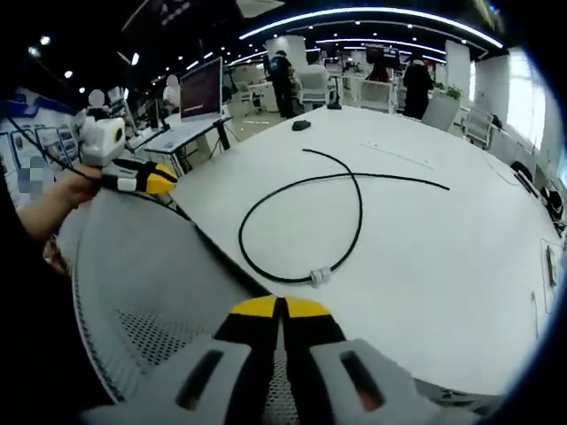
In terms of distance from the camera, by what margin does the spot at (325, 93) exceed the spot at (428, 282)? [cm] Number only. 223.2
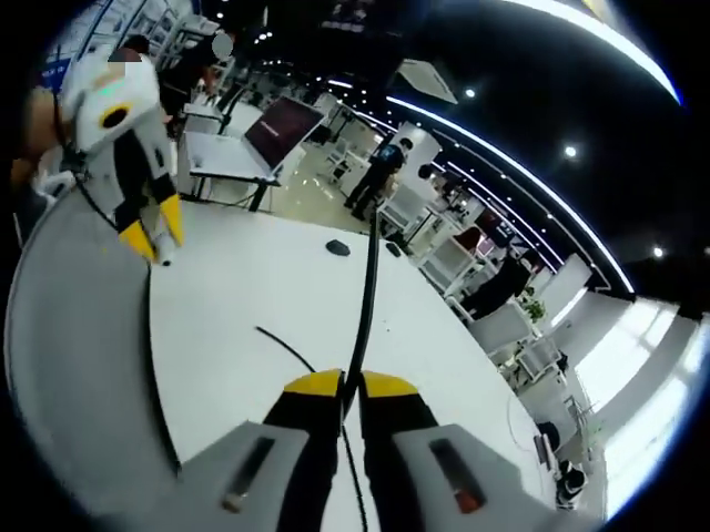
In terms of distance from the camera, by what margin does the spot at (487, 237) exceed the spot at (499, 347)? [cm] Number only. 167.1
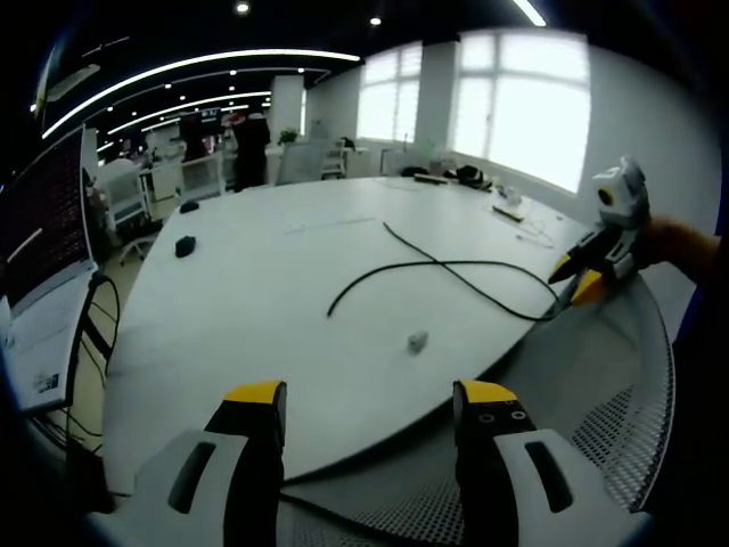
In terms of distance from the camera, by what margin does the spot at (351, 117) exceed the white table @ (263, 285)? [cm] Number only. 327.7
